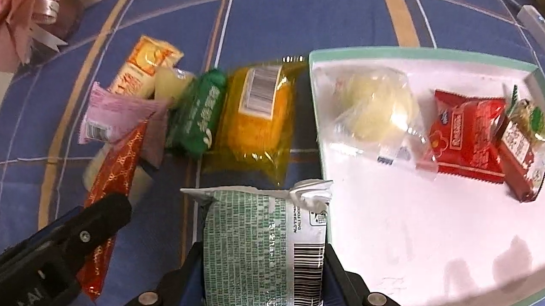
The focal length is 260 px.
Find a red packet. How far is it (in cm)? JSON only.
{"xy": [462, 132], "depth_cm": 14.8}
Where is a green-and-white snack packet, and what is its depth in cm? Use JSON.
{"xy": [262, 240], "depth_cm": 10.2}
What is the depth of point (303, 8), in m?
0.252
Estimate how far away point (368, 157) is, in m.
0.170
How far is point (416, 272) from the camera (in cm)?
16.3
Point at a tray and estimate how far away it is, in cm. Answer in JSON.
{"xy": [430, 243], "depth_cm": 16.6}
